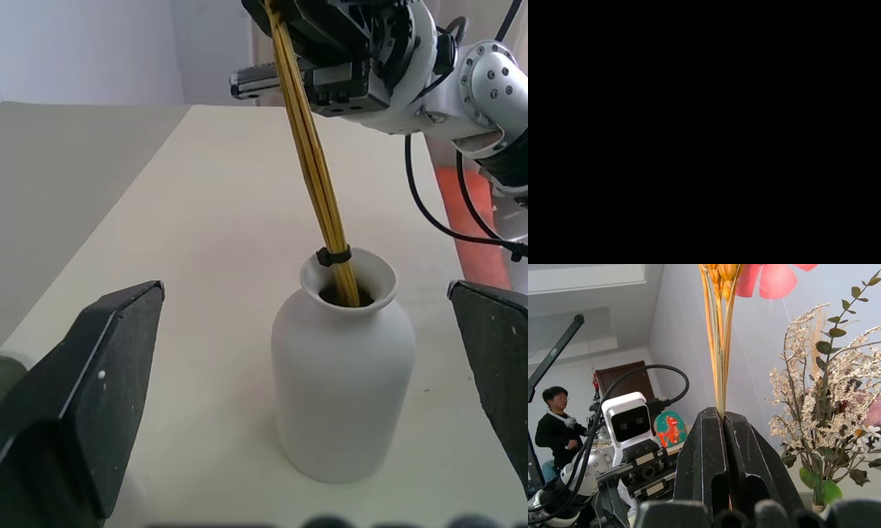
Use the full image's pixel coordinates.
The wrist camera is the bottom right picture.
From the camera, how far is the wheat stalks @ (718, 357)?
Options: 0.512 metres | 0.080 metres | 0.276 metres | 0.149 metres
0.080 metres
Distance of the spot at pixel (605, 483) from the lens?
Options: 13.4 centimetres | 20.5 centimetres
20.5 centimetres
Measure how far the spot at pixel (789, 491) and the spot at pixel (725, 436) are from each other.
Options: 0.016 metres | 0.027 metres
0.027 metres
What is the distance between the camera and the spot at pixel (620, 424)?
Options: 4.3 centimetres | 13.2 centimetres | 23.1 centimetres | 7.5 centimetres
23.1 centimetres
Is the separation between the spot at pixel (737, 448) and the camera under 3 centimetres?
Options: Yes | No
No
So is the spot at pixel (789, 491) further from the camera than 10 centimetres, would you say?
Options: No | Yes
No
